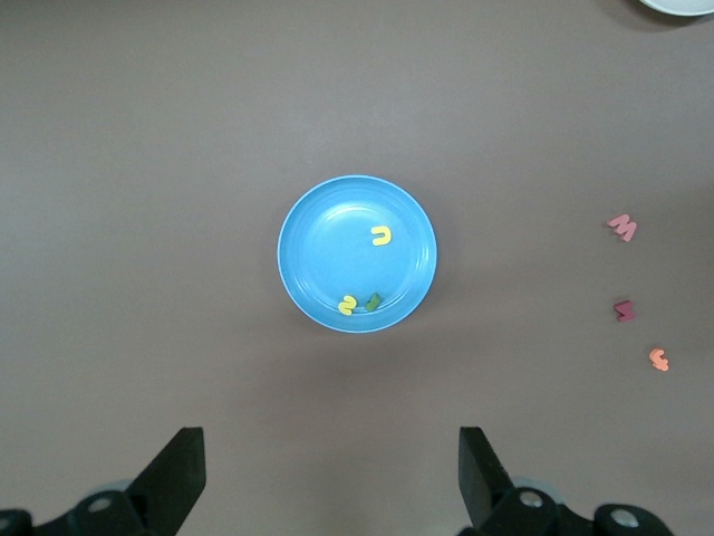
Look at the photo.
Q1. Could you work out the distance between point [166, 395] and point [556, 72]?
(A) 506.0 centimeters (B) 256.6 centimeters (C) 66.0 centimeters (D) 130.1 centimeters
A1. (C) 66.0 centimeters

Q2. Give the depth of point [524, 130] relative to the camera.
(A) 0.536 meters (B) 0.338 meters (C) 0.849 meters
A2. (A) 0.536 meters

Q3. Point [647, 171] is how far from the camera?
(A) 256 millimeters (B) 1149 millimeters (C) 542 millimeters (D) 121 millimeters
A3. (C) 542 millimeters

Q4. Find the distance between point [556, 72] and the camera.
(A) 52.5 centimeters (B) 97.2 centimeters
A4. (A) 52.5 centimeters

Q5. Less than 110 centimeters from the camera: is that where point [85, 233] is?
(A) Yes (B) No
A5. (A) Yes

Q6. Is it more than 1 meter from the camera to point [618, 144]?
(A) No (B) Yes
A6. (A) No

